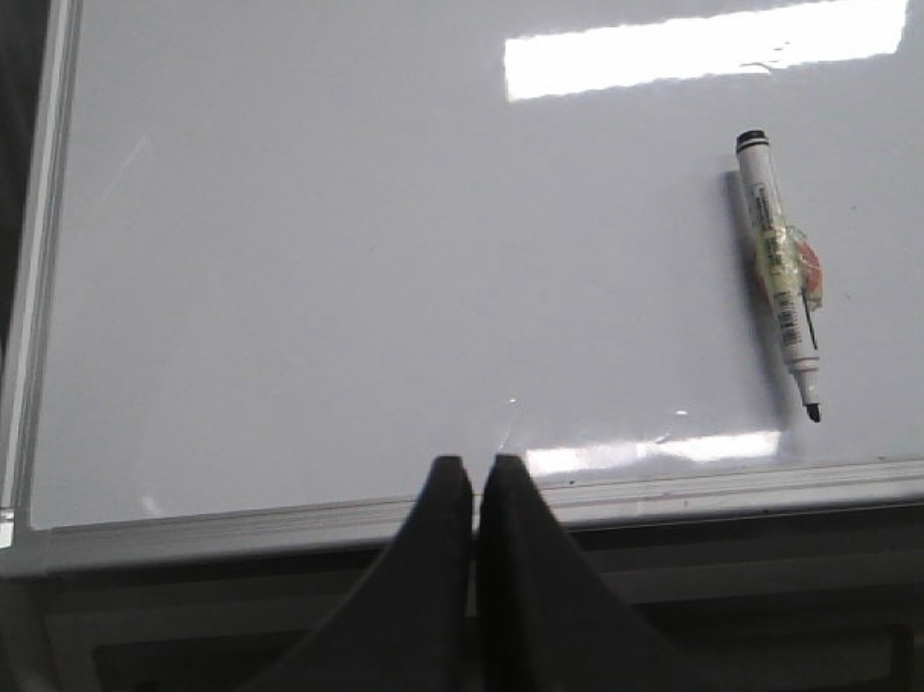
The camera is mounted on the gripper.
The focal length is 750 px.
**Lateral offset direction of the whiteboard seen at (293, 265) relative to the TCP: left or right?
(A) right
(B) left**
B

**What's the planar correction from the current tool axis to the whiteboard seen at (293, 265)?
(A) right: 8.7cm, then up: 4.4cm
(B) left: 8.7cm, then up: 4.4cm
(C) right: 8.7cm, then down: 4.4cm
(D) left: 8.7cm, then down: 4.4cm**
D

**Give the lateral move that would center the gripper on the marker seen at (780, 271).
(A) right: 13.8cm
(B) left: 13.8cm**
A

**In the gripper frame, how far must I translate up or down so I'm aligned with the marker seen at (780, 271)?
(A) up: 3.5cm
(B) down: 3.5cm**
B

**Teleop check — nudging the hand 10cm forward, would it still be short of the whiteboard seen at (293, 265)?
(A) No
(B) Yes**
B

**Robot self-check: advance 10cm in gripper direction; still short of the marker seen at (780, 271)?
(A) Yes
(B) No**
A

